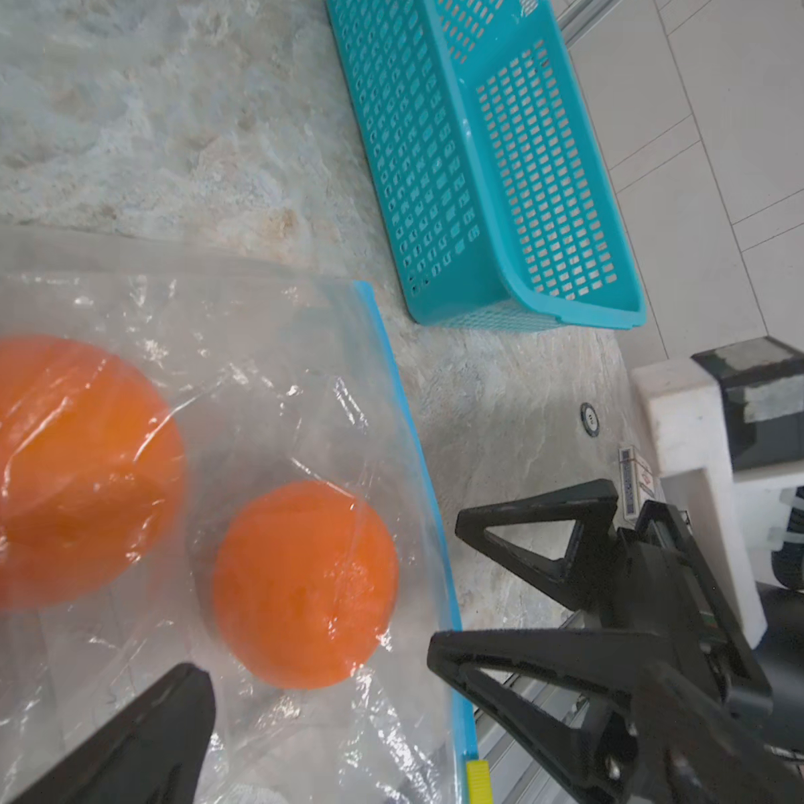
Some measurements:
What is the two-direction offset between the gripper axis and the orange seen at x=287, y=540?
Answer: You'd move 5.4cm to the left and 3.2cm down.
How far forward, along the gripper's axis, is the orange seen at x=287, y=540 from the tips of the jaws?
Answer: About 7.8cm.
